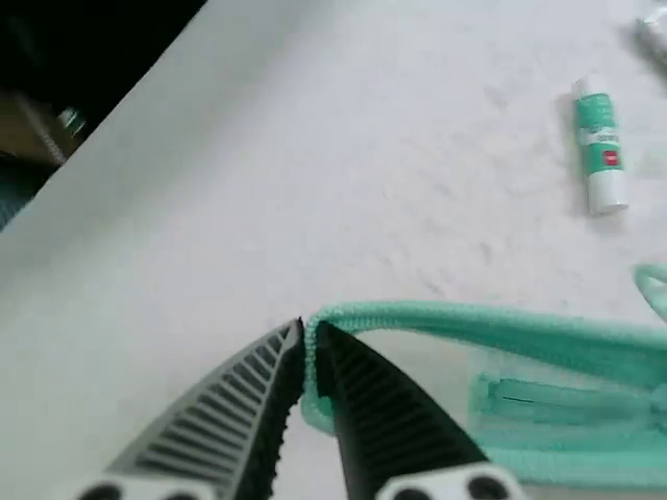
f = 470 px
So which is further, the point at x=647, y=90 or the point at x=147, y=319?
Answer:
point at x=147, y=319
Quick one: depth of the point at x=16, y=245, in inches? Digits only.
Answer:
17.4
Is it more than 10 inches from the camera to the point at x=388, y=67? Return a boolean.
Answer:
True
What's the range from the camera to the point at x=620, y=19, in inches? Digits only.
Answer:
11.8
